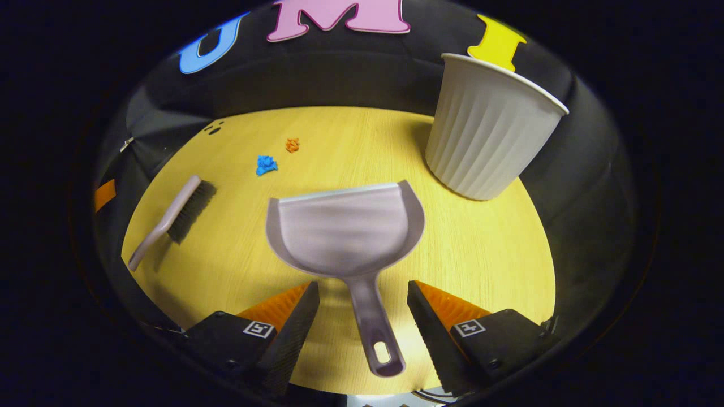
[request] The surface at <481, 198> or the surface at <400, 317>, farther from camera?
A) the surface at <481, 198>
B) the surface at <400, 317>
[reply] A
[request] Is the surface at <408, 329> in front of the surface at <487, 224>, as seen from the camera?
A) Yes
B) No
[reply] A
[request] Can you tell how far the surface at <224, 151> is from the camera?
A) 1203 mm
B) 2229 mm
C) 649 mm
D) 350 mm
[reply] D
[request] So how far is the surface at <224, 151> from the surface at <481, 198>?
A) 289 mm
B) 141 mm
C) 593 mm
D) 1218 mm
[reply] C
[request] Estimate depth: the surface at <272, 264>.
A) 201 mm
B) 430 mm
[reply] A
